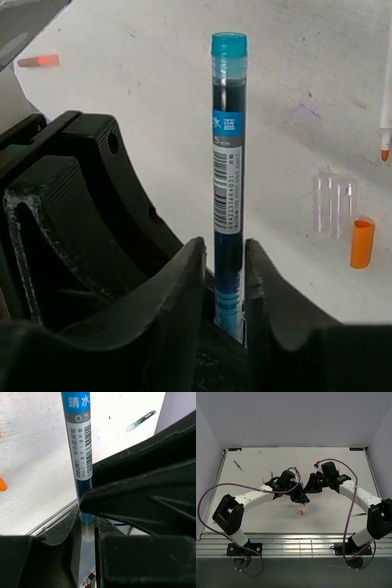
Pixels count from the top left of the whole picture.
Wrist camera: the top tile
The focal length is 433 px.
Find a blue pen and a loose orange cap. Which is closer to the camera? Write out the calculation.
Blue pen: pixel (227, 150), depth ≈ 12.7 cm
Loose orange cap: pixel (361, 242), depth ≈ 27.3 cm
Comparison: 12.7 < 27.3
Closer to the camera: blue pen
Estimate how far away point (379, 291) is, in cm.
28.4
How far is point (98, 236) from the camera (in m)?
0.13
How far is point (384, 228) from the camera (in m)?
0.27
